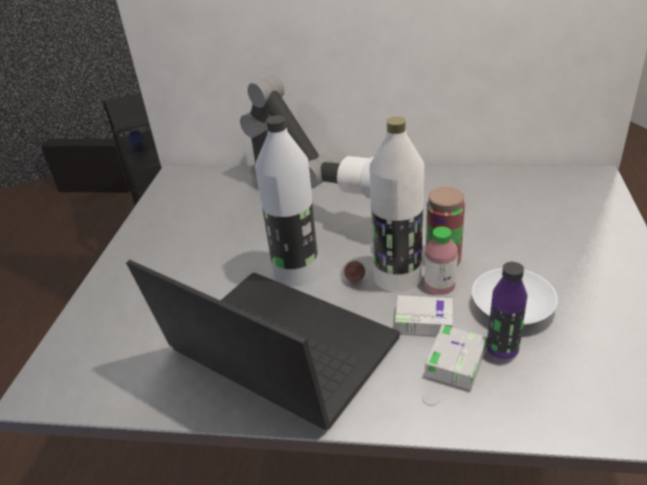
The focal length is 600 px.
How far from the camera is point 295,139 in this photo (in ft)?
3.97

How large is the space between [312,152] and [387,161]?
30.3 cm

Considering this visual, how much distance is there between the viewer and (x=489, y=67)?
1.27 metres

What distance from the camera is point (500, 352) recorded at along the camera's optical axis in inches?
36.23

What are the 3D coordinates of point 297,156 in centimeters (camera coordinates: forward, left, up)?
(97.5, 4.1, 13.9)

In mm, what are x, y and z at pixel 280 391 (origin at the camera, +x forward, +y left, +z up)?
(848, 60, -208)

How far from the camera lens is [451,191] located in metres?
1.06

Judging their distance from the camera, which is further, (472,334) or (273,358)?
(472,334)

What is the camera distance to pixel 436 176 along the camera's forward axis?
137.3 cm

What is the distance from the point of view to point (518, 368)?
911mm

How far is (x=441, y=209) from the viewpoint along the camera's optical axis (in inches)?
40.71

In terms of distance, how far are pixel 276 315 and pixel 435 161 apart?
0.61 meters

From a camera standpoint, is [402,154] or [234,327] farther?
[402,154]

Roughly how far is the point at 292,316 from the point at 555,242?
0.53 m

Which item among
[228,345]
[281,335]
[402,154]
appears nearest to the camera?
[281,335]

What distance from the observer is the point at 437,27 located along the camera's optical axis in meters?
1.23

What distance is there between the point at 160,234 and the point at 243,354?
20.54 inches
